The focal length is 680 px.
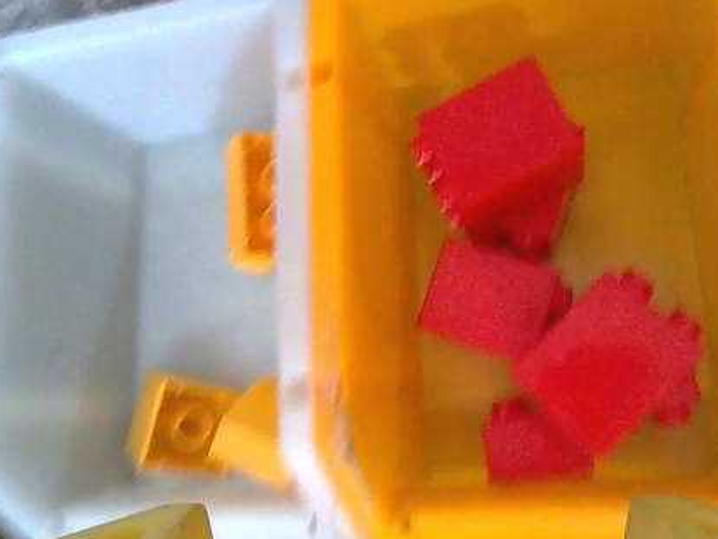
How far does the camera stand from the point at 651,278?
22.5cm

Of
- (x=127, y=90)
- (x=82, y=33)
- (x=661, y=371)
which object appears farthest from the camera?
(x=127, y=90)

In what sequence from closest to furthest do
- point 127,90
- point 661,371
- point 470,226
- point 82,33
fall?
point 661,371 → point 470,226 → point 82,33 → point 127,90

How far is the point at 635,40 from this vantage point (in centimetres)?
21.9

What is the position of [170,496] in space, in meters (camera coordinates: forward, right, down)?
(0.240, -0.065, 0.079)

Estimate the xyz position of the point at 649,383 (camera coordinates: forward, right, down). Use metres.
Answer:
(0.162, 0.072, 0.028)

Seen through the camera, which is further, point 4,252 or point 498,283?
point 4,252

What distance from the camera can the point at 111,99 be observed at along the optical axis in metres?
0.261

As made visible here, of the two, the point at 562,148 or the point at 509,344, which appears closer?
the point at 562,148

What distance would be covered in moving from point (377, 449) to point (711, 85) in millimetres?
137

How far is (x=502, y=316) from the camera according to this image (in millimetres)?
207

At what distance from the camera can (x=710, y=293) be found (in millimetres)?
207

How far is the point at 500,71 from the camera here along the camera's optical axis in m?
0.190

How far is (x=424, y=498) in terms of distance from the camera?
0.202 metres

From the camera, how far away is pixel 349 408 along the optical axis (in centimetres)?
17.3

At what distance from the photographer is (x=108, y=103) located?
264mm

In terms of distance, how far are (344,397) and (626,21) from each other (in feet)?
0.478

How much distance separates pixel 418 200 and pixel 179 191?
10.7 cm

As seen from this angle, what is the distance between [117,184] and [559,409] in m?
0.204

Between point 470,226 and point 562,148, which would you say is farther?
point 470,226

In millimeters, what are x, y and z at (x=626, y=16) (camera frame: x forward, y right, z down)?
(204, 83, -79)

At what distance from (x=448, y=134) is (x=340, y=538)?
0.399 ft
